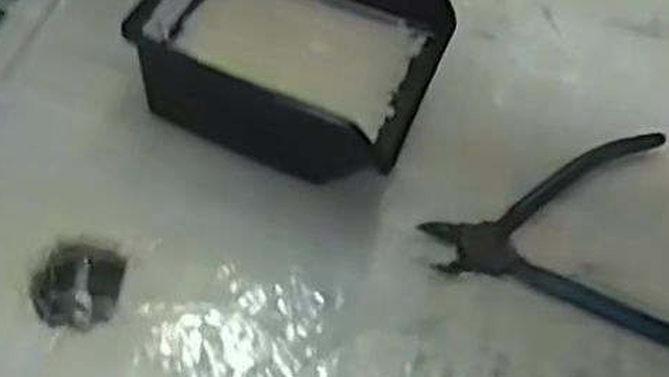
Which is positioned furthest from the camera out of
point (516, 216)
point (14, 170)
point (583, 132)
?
point (583, 132)

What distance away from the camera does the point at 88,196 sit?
15.77 inches

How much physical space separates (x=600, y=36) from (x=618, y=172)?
3.94 inches

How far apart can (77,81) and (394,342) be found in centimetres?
20.3

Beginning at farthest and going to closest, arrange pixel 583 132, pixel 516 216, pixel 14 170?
pixel 583 132 → pixel 516 216 → pixel 14 170

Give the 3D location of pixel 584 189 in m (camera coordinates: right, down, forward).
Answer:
(0.116, 0.000, 0.460)

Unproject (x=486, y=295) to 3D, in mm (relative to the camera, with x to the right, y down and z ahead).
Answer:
(64, 47, 415)

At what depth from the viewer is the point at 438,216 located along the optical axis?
428mm

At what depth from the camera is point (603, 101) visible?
0.504m

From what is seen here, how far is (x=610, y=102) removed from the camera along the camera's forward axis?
0.504 metres

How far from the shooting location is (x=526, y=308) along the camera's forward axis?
0.415m

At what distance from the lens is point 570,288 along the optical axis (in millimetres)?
419

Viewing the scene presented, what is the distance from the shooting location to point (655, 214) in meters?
0.462

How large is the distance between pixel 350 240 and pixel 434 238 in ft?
0.122

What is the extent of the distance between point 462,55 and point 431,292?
0.149 meters

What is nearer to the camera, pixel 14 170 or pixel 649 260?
pixel 14 170

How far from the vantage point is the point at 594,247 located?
17.66 inches

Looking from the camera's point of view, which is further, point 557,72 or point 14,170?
point 557,72

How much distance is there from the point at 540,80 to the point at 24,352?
0.310m

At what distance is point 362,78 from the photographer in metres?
0.439

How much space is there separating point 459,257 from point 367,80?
0.308ft

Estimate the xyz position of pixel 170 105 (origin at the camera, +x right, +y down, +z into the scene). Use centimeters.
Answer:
(-7.8, -4.0, 42.0)

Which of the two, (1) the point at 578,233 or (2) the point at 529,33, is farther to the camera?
(2) the point at 529,33
